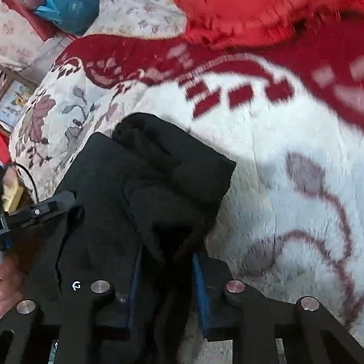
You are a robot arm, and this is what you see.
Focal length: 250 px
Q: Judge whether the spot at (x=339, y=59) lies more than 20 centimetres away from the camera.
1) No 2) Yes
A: 1) No
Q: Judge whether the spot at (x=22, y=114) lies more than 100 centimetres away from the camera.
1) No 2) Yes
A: 1) No
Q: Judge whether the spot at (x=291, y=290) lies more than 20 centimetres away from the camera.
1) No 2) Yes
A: 1) No
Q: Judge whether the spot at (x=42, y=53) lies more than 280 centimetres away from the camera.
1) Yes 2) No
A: 2) No
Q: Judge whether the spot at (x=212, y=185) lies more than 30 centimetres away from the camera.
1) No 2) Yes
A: 1) No
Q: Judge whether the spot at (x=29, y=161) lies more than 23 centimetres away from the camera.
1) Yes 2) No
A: 1) Yes
